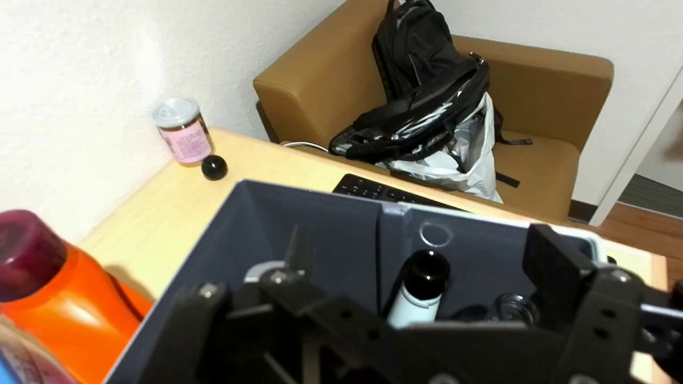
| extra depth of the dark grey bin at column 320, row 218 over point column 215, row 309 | 15.7 cm |
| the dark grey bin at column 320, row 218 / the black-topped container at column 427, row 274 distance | 7.6 cm |
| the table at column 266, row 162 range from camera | 79.2 cm |
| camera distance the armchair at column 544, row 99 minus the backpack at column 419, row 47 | 16.3 cm |
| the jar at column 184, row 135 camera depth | 74.3 cm |
